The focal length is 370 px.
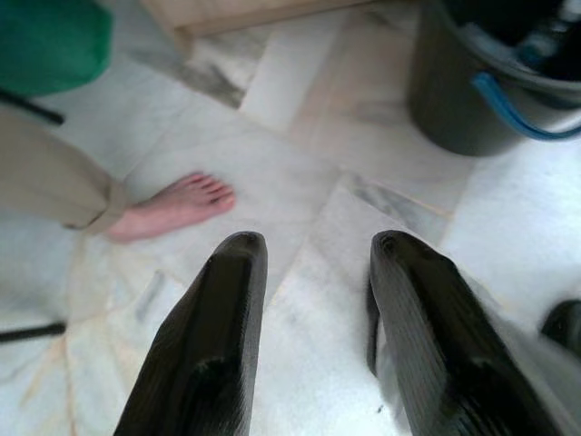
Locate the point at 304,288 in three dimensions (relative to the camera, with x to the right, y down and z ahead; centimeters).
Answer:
(2.3, 12.6, 62.1)

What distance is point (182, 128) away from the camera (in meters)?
0.73

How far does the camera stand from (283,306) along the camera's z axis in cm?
62.2

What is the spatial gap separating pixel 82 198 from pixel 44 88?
0.49 m

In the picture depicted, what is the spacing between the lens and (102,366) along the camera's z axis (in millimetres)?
654

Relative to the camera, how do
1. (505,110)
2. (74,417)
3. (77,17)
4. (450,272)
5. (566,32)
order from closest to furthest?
1. (450,272)
2. (505,110)
3. (566,32)
4. (74,417)
5. (77,17)

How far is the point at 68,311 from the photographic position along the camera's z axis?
68.3 cm

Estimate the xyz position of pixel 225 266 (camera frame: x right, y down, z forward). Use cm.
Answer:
(-1.3, 1.1, 7.4)

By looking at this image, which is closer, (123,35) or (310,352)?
(310,352)

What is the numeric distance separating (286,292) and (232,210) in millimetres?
177

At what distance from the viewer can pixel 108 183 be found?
57.6 cm

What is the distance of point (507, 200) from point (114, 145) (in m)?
0.76

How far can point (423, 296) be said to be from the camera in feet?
0.22

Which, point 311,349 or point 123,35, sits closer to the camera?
point 311,349

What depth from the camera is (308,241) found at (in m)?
0.64

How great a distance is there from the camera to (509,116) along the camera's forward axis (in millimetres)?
374

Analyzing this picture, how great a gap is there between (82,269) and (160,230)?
0.19m

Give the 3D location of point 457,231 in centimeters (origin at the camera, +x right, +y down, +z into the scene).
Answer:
(27.1, 2.8, 59.4)

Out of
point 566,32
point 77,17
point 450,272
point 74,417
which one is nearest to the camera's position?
point 450,272

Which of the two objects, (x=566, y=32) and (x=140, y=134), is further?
(x=140, y=134)

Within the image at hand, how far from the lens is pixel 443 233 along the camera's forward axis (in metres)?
0.60

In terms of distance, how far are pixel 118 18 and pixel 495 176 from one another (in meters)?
0.87

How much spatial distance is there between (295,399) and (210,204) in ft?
1.18
